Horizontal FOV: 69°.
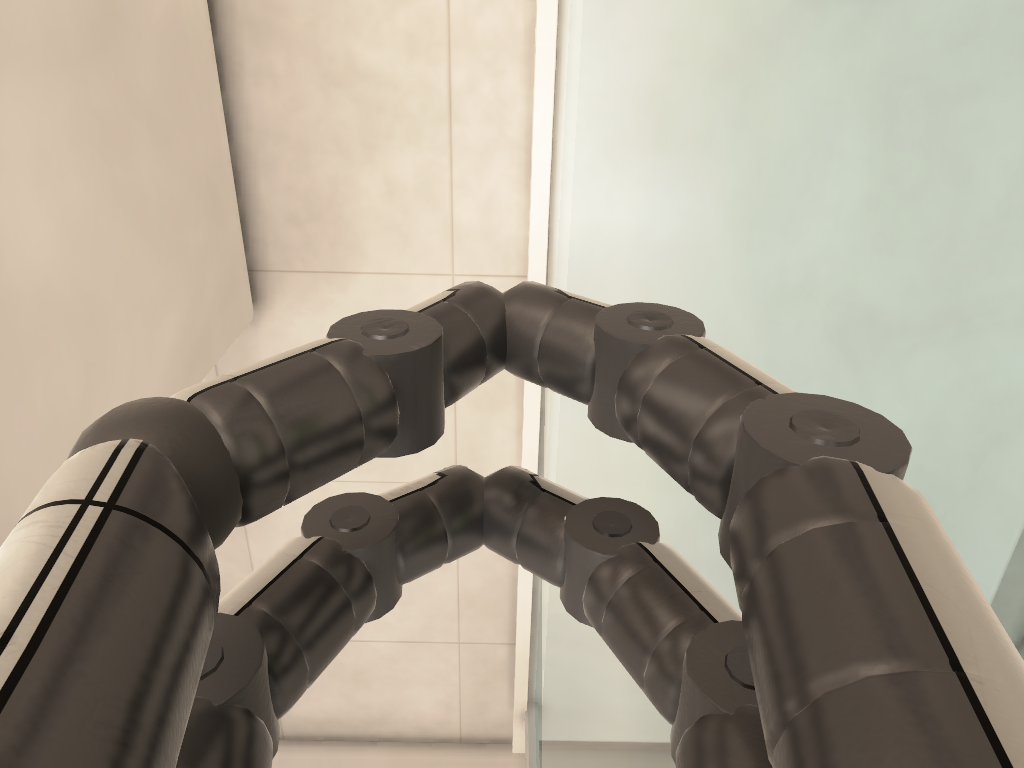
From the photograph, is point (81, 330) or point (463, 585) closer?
point (81, 330)

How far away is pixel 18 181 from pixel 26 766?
794 millimetres

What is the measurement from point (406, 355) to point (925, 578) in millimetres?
64

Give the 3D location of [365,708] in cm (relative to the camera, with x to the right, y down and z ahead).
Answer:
(-36.2, 80.2, 184.4)

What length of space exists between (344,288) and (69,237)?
0.592 meters

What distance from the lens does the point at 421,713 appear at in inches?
72.91

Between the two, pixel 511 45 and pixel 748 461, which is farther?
pixel 511 45

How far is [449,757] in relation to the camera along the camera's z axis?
186.4cm

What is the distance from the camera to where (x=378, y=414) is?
0.096 m

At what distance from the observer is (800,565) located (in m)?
0.064

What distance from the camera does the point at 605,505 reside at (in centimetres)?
13.0

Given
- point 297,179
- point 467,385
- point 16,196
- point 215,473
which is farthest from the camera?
point 297,179

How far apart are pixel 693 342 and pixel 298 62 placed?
122.4 centimetres

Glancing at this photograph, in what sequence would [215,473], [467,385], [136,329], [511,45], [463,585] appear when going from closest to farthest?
1. [215,473]
2. [467,385]
3. [136,329]
4. [511,45]
5. [463,585]

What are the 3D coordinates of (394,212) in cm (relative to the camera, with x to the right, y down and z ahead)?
(-20.0, -29.2, 127.1)

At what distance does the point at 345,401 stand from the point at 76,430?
81.9 centimetres

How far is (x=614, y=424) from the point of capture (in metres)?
0.109

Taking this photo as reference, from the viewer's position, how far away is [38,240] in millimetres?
714

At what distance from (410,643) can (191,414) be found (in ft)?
5.828

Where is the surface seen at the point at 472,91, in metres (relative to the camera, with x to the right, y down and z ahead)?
(-0.062, -0.463, 1.181)

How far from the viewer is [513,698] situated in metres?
1.825

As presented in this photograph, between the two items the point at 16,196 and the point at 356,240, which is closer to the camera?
the point at 16,196

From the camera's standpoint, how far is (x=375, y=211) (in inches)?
50.01
